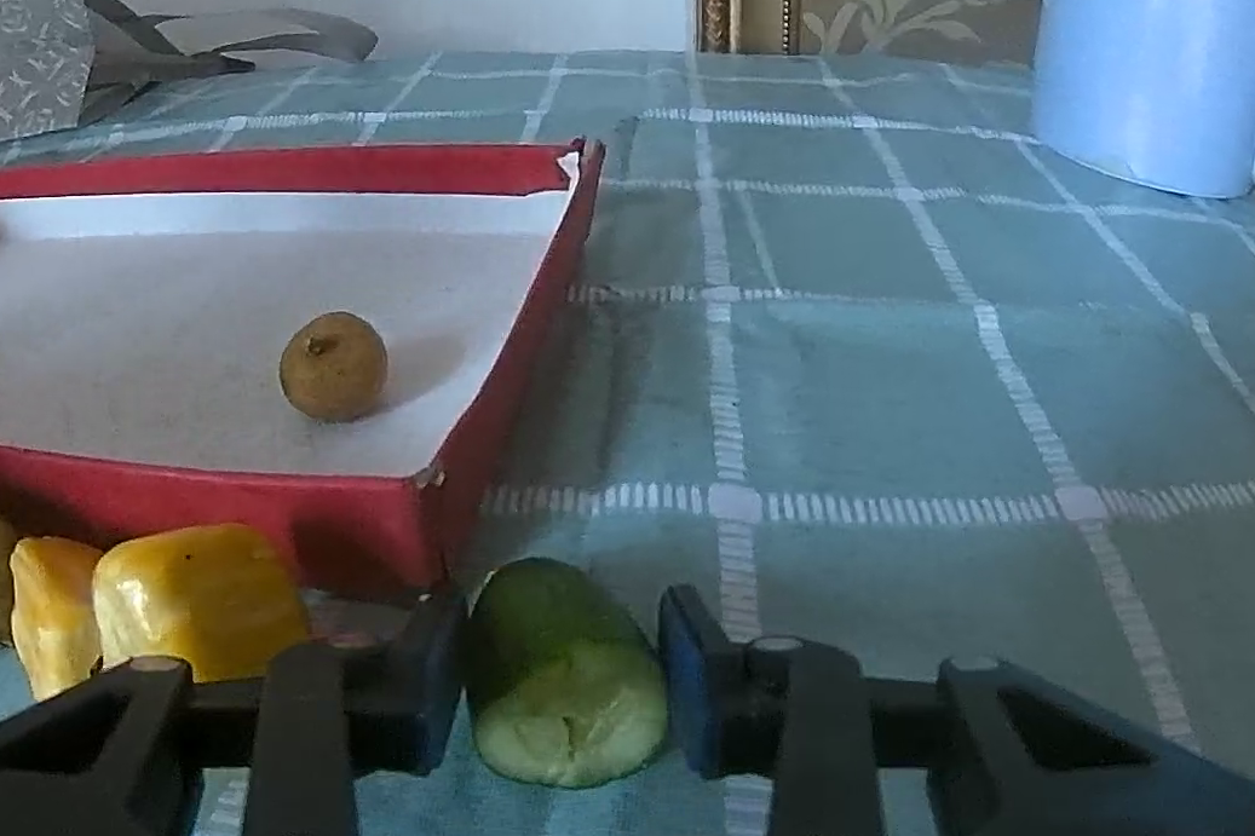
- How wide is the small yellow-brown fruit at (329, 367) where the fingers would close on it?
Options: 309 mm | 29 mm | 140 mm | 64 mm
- 29 mm
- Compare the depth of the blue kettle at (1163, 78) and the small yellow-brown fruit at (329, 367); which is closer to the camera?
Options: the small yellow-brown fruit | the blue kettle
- the small yellow-brown fruit
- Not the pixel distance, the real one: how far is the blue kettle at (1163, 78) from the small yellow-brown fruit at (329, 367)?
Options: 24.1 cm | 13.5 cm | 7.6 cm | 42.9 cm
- 42.9 cm
